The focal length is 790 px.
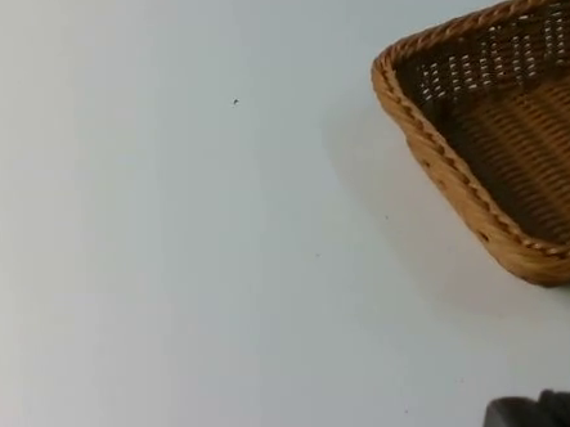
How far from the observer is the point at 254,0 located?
0.661 metres

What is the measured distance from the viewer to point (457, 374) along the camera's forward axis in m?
0.436

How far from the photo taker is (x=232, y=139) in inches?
22.06

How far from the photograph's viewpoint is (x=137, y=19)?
655 mm

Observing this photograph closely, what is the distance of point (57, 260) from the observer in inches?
19.67

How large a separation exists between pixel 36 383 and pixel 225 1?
36.2 cm

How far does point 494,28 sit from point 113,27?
30.4 centimetres

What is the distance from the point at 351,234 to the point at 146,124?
18.0 cm

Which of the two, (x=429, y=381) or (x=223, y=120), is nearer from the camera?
(x=429, y=381)

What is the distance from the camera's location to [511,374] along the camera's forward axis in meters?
0.435

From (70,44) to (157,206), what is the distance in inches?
7.79

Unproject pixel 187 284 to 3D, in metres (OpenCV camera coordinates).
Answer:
(-0.060, 0.044, 0.483)

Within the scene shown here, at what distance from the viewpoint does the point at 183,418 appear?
0.428 metres

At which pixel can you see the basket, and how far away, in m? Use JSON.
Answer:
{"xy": [523, 148], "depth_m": 0.530}

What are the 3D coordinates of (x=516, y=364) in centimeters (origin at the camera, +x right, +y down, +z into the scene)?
(12.6, 8.2, 43.8)

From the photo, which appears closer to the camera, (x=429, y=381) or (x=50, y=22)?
(x=429, y=381)

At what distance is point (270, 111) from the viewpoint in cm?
57.6
